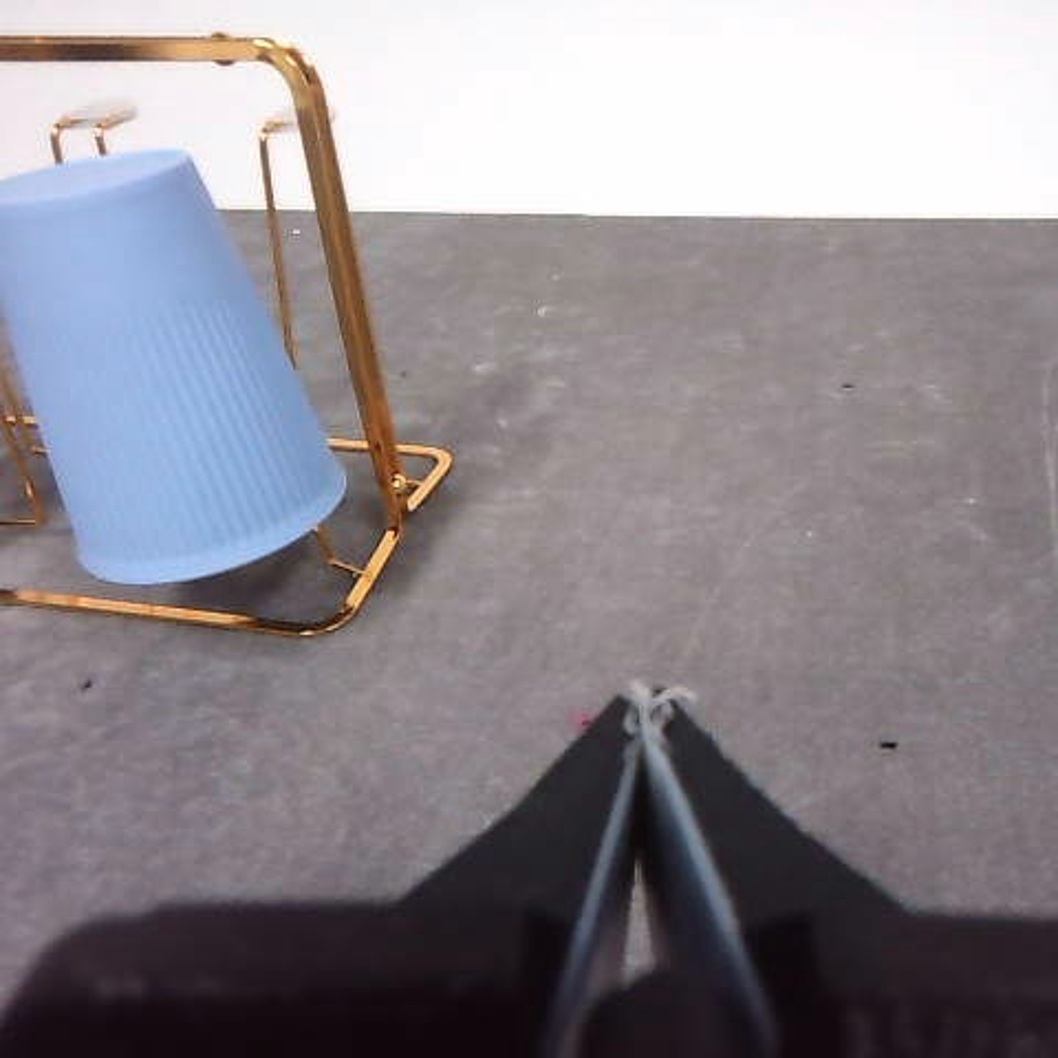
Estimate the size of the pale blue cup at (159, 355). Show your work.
Actual size ≈ 11.7 cm
Edges: (95, 157), (228, 568)
Apparent size = √((228 - 95)² + (568 - 157)²) = 432 px
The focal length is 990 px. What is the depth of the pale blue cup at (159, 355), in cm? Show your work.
Depth = focal length × actual size / apparent size = 990 × 11.7 / 432 = 26.8 cm
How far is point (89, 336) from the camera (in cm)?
25.8
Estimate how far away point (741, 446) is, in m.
0.44
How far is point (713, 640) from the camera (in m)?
0.33
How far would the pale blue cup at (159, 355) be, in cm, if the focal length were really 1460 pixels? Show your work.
Depth = focal length × actual size / apparent size = 1460 × 11.7 / 432 = 39.5 cm
